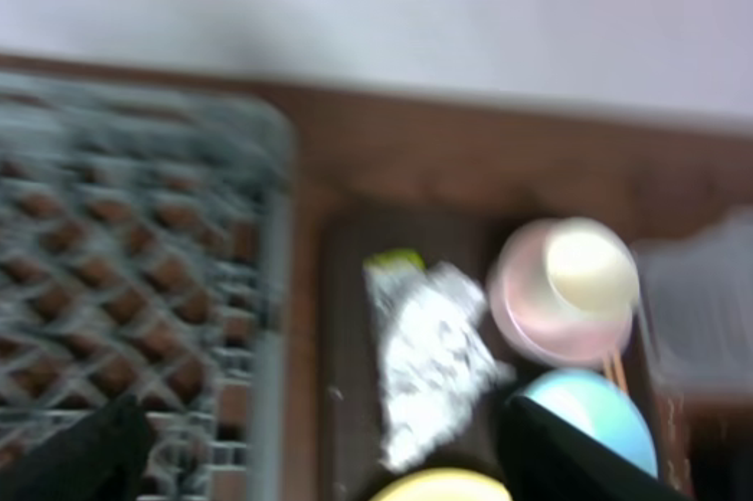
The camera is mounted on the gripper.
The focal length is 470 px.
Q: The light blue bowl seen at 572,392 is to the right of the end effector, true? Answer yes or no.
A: yes
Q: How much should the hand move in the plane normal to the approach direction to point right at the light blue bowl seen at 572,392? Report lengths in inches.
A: 8.2 inches right; 7.6 inches down
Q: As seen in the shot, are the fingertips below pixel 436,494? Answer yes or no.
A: no
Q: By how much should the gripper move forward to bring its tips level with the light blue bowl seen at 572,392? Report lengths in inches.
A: 8.8 inches
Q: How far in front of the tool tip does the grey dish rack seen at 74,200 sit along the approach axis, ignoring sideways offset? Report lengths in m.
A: 0.291 meters
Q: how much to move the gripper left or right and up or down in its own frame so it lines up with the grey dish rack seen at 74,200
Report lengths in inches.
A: 7.9 inches left; 2.1 inches down
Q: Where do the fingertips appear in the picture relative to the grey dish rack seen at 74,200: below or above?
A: below
